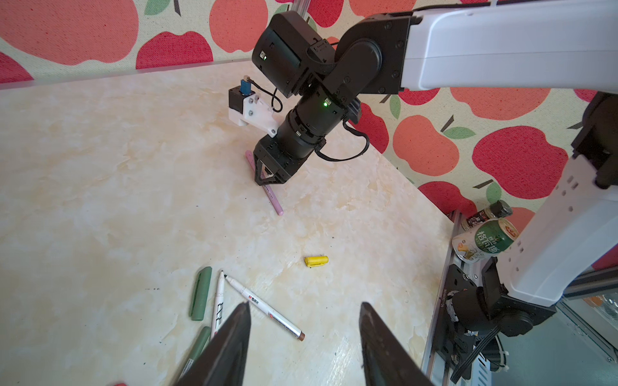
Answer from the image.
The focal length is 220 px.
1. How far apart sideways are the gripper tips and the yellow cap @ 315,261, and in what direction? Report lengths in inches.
0.9 right
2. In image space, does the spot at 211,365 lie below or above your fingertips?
below
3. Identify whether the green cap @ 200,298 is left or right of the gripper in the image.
left
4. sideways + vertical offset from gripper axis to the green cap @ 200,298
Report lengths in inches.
4.9 left / 5.7 down
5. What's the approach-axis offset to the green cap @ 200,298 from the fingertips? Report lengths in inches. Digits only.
4.8
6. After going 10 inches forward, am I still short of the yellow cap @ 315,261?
no
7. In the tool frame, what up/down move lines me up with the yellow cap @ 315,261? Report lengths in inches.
6.7 down
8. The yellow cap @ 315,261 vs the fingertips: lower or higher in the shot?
higher
